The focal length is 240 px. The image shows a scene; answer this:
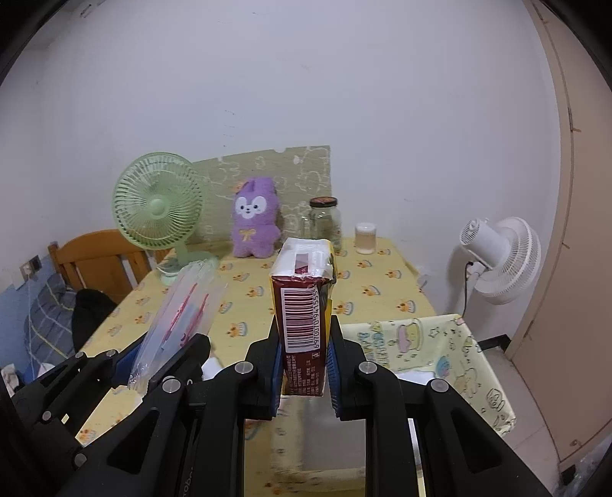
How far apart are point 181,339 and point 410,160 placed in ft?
2.376

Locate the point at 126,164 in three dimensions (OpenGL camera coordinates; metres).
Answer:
(-0.640, 0.357, -0.615)

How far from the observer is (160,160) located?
15.22 inches

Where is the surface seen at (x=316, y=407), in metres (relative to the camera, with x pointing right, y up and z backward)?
(0.014, -0.170, -0.241)

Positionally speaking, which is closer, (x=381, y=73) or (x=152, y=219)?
(x=152, y=219)

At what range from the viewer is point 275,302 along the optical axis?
0.087 metres

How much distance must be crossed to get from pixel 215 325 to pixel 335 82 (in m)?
0.684

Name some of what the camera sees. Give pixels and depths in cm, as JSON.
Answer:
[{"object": "barcode", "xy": [302, 310], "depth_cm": 8.7}]

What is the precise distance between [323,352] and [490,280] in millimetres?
722

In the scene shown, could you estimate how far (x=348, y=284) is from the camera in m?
0.493

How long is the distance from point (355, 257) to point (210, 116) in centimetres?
59.6

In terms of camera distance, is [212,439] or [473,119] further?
[473,119]

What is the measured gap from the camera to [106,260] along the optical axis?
0.762 metres

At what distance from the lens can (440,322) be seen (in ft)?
0.758

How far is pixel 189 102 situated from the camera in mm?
538

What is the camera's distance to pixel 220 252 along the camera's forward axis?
69.0 cm

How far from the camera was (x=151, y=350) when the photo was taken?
10.9cm
